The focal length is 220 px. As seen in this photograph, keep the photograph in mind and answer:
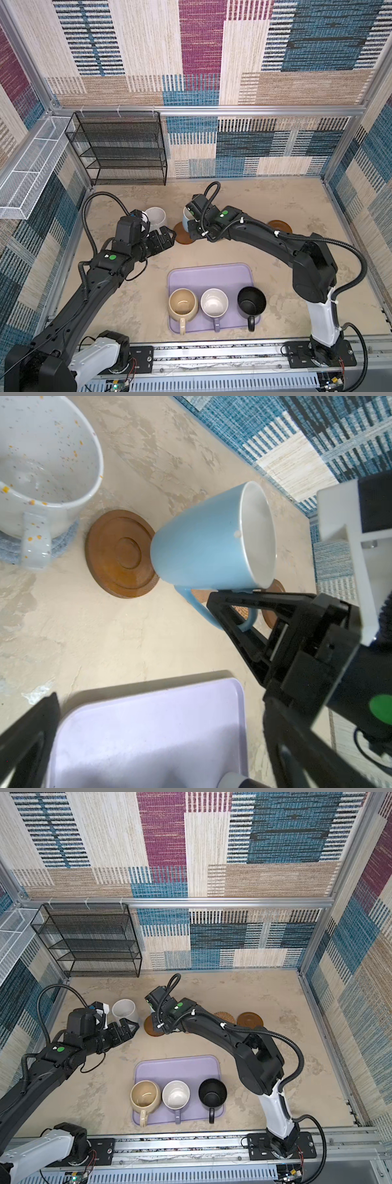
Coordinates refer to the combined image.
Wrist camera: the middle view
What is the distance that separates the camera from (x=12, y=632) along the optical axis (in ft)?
0.60

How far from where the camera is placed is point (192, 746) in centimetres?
32.0

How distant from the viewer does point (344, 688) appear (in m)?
0.14

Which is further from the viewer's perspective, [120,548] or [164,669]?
[164,669]

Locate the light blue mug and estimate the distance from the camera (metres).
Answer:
[208, 546], 0.175 metres

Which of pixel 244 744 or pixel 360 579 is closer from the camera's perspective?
pixel 360 579

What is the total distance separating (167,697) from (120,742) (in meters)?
0.08

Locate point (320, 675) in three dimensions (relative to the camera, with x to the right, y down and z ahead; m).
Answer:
(0.064, 0.041, 0.130)

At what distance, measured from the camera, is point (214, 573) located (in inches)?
7.23

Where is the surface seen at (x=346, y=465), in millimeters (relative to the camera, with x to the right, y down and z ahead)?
(388, -314, 645)

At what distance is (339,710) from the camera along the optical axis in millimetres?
152

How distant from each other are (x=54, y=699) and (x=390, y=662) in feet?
0.57

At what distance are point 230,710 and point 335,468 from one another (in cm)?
64.7

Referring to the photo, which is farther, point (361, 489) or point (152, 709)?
point (152, 709)

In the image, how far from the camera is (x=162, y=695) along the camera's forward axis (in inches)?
11.59

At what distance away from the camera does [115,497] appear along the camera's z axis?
0.28m

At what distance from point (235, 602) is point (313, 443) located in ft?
1.85

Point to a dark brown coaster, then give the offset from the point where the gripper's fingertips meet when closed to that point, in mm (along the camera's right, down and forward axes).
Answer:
(117, 555), offset (-84, -92, 171)

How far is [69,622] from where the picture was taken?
22.1 cm
